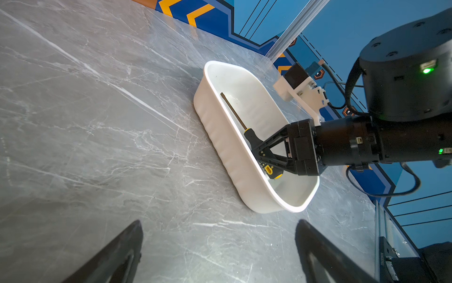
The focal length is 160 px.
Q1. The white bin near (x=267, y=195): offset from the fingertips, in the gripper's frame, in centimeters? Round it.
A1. 6 to the right, then 6 down, then 8 forward

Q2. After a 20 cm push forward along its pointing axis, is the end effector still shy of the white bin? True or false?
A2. False.

